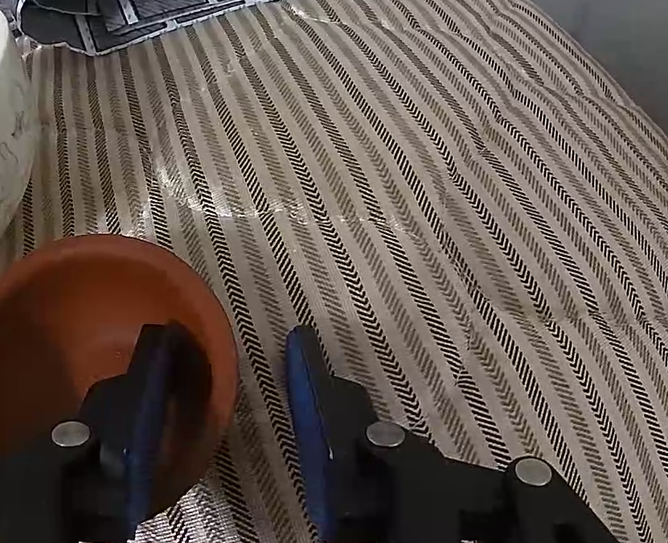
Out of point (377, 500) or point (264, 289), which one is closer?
point (377, 500)

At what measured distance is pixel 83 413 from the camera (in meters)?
0.08

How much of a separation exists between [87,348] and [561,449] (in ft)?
0.42

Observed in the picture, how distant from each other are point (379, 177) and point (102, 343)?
97 millimetres

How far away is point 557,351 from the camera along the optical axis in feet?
0.43

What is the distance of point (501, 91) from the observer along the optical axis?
0.588 feet

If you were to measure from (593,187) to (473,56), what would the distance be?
75 mm

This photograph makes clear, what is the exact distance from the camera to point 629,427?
0.394ft

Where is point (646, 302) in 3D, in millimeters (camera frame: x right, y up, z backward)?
(103, -13, -139)

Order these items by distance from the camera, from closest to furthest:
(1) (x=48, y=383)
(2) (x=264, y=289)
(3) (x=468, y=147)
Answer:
1. (1) (x=48, y=383)
2. (2) (x=264, y=289)
3. (3) (x=468, y=147)

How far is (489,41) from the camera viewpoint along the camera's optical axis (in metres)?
0.20

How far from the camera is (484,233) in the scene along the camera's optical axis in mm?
148

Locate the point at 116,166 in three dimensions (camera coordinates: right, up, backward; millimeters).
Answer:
(-75, 36, -158)

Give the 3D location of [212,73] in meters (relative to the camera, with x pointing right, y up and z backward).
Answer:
(-0.046, 0.078, -0.181)

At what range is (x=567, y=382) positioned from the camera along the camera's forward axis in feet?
0.41

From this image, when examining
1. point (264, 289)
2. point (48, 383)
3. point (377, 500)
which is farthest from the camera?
point (264, 289)

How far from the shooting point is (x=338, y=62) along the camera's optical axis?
184mm

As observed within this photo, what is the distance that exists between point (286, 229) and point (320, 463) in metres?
0.08

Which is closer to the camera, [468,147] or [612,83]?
[468,147]

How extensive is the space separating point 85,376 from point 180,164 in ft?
0.26

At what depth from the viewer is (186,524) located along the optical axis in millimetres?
107

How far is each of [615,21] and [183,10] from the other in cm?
29.5

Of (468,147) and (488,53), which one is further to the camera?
(488,53)
